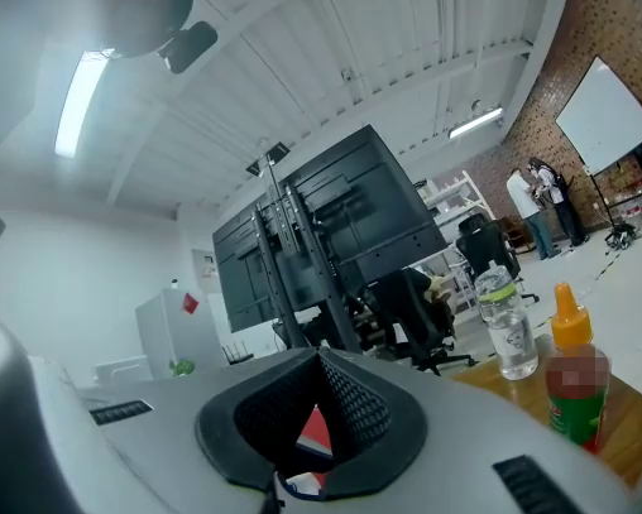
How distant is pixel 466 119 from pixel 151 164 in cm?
534.2

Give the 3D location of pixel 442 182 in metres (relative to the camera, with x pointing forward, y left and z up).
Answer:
(3.718, -2.750, 1.667)

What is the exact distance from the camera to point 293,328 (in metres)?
0.769

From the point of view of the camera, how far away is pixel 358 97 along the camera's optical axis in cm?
195.6

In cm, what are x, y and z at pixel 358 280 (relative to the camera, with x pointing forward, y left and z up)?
(77.5, -15.3, -9.9)

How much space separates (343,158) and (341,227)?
37.2 centimetres

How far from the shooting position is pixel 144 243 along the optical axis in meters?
1.871

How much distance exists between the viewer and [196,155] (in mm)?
1894

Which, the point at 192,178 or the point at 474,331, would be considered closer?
the point at 474,331

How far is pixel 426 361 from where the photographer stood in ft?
4.506

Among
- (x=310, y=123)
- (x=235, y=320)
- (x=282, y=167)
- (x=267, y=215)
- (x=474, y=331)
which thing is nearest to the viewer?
(x=267, y=215)

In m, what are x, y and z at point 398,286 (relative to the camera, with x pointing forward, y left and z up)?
(1.392, -0.590, -0.223)

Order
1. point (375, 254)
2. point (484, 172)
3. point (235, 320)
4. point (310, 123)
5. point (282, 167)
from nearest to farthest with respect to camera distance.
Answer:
point (375, 254) → point (235, 320) → point (310, 123) → point (282, 167) → point (484, 172)

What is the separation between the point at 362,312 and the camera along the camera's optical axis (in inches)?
85.45

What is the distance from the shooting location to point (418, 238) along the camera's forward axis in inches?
27.54

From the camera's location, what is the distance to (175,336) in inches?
51.13

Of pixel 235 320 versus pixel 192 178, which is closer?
pixel 235 320

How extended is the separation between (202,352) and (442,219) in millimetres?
4018

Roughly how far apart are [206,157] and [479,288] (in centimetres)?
271.3

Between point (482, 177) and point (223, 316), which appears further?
point (482, 177)

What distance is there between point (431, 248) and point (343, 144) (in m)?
0.686

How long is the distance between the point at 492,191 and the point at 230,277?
5218 mm

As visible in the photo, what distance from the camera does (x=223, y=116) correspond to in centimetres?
161.0
